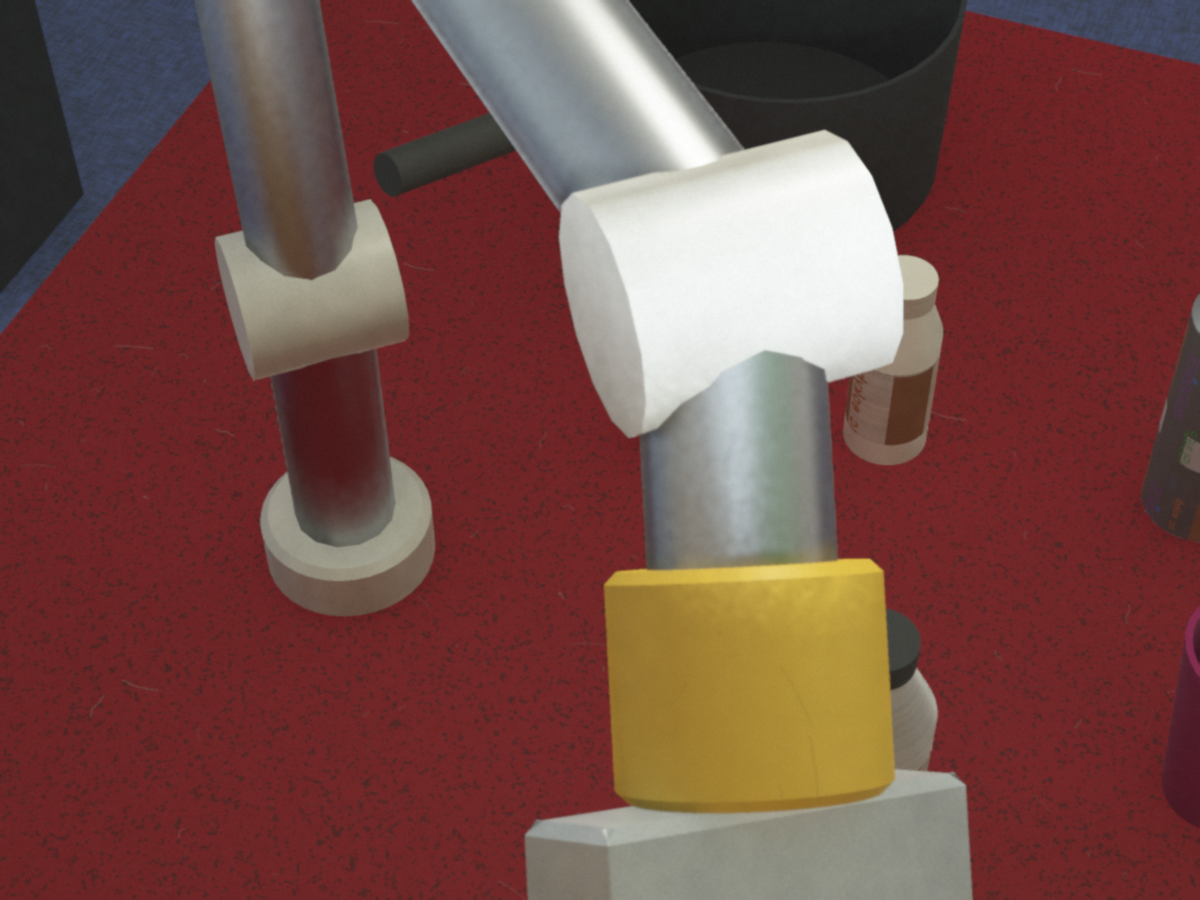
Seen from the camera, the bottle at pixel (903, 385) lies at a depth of 1021 mm.
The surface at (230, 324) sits 1134 mm from the camera.
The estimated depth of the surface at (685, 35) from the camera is 1266 mm.
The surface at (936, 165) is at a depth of 1193 mm.
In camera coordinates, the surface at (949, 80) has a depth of 1139 mm.
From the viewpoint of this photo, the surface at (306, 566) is 981 mm away.
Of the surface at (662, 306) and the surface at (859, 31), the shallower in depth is the surface at (662, 306).
